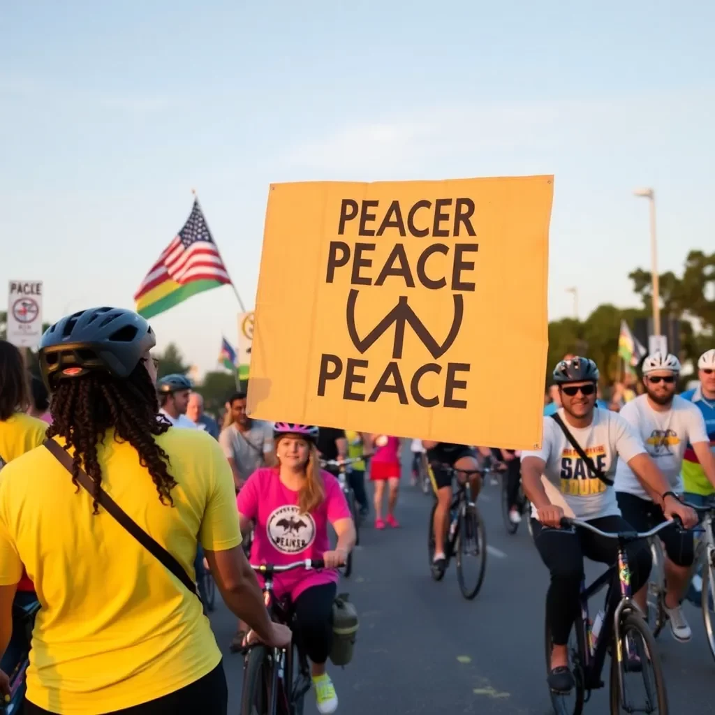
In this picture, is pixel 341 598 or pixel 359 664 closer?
pixel 341 598

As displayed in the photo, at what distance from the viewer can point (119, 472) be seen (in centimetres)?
260

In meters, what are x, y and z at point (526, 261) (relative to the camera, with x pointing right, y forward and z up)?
(0.60, 3.93, 0.34)

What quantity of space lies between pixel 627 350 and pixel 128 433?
26473mm

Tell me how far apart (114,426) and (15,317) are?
13.9 meters

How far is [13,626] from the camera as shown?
4.25 metres

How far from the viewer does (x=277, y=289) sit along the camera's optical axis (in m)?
4.26

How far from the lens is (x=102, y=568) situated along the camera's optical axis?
2.58 m

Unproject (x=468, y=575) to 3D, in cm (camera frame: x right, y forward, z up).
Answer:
(98, 984, -193)

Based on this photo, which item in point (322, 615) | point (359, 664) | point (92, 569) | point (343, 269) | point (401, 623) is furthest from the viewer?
point (401, 623)

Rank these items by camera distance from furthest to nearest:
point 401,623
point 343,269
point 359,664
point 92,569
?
point 401,623 > point 359,664 > point 343,269 > point 92,569

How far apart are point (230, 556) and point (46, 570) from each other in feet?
1.48

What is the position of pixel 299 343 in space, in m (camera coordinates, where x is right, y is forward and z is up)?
(-0.22, 4.18, 0.05)

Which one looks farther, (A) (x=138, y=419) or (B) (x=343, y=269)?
(B) (x=343, y=269)

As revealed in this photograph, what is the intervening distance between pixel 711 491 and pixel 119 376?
6317 mm

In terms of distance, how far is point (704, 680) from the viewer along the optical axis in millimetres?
6609

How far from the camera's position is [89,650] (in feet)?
8.52

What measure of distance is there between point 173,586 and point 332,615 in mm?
2630

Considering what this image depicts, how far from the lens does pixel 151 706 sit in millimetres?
2586

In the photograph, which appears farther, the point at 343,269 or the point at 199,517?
the point at 343,269

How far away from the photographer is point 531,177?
3934 mm

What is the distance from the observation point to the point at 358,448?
16156mm

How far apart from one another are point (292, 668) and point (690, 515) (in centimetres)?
206
